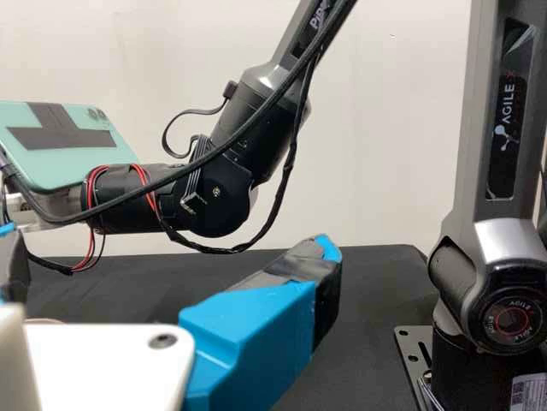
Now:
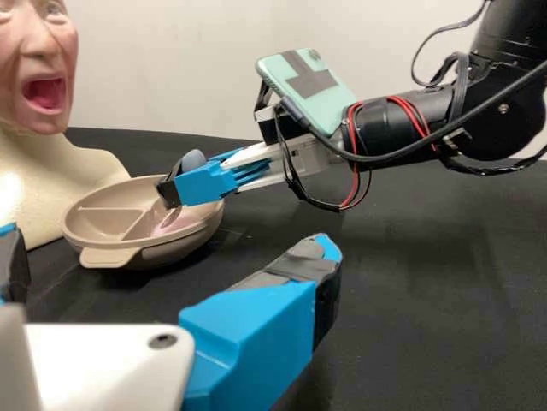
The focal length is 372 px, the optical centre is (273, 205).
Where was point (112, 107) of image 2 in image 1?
out of view
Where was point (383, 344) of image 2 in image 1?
out of view
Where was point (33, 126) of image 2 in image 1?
out of view
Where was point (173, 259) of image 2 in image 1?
out of view
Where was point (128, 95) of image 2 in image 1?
out of view
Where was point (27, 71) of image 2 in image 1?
out of view
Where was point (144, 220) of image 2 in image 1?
out of view
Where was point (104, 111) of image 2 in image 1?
out of view
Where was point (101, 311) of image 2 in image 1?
out of view
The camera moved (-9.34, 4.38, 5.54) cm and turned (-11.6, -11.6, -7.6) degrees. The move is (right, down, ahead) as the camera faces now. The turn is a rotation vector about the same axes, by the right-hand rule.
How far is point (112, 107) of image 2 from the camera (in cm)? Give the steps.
In image 1: out of view, so can't triangulate
Estimated depth: about 85.2 cm
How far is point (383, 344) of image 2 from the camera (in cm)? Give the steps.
In image 1: out of view, so can't triangulate
Estimated depth: about 30.2 cm
